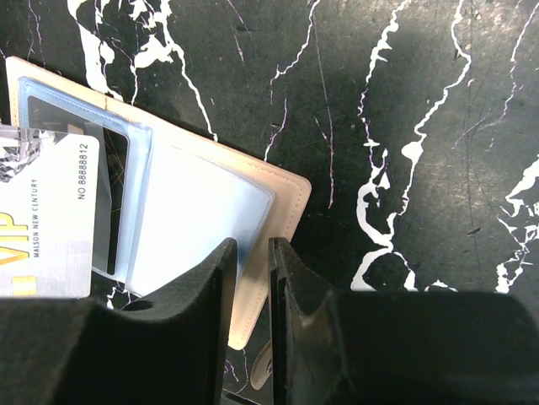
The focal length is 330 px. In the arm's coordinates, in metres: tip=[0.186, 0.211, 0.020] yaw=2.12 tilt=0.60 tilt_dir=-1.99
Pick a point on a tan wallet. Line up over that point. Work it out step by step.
Tan wallet: at (290, 189)
Spot straight below the gripper: (253, 241)
Error right in the image ≈ 0.015 m
Error up in the image ≈ 0.025 m
Image right, in the arm's axes = (cos(yaw), sin(yaw)) = (cos(2.12), sin(2.12)) = (-0.522, 0.853)
Image up, in the arm's axes = (-sin(yaw), cos(yaw)) = (-0.853, -0.522)
Move = error right × image right + error up × image up = 0.015 × (-0.522, 0.853) + 0.025 × (-0.853, -0.522) = (-0.029, 0.000) m
Target = tip + move = (0.186, 0.211) + (-0.029, 0.000) = (0.157, 0.211) m
Length of the move = √((-0.029)² + 0.000²) = 0.029 m
Lined up to begin with (within 0.02 m)? 0.029 ≥ 0.02, so no
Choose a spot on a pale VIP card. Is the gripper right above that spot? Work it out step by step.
Pale VIP card: at (47, 166)
Spot straight below the gripper: (253, 241)
Error right in the image ≈ -0.073 m
Error up in the image ≈ 0.036 m
Image right, in the arm's axes = (cos(yaw), sin(yaw)) = (cos(2.12), sin(2.12)) = (-0.522, 0.853)
Image up, in the arm's axes = (-sin(yaw), cos(yaw)) = (-0.853, -0.522)
Move = error right × image right + error up × image up = -0.073 × (-0.522, 0.853) + 0.036 × (-0.853, -0.522) = (0.007, -0.081) m
Target = tip + move = (0.186, 0.211) + (0.007, -0.081) = (0.193, 0.130) m
Length of the move = √(0.007² + (-0.081)²) = 0.081 m
Lined up (within 0.02 m)? 0.081 ≥ 0.02, so no
